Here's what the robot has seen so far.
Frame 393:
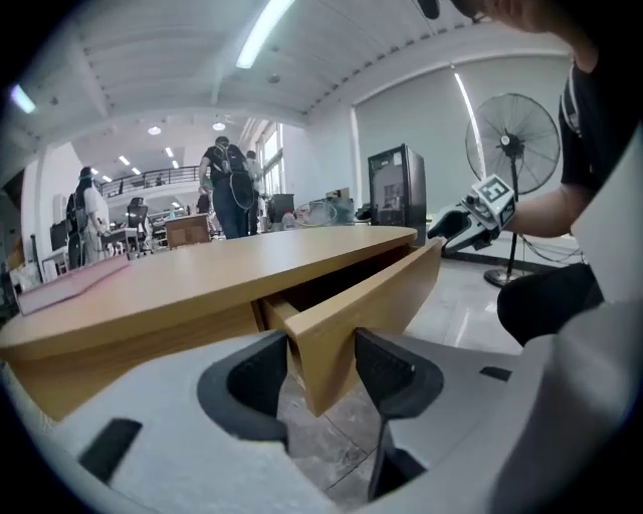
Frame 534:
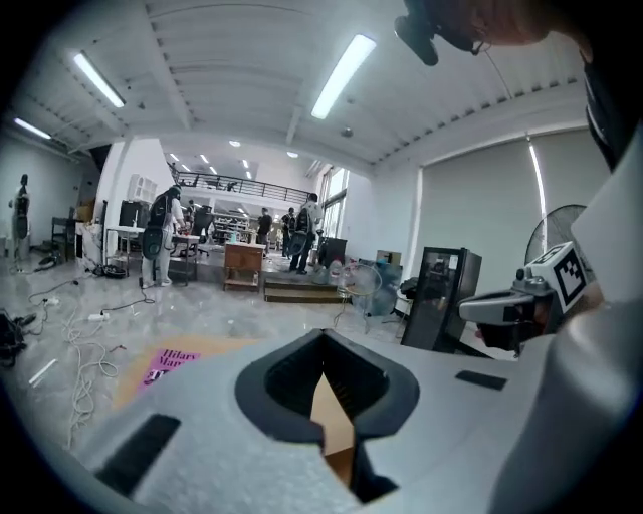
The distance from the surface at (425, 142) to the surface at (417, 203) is 3.4 ft.
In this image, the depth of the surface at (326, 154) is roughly 8.8 ft.
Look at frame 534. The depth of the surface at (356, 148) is 8.5 ft.
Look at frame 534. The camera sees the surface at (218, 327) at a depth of 4.1 ft.
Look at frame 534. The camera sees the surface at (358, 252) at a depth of 11.5 ft.
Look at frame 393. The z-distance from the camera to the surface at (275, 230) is 8.6 ft.
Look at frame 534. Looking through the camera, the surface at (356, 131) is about 6.9 ft away.
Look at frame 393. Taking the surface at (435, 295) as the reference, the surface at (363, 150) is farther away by 4.6 ft.
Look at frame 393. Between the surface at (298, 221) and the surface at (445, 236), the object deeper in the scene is the surface at (298, 221).
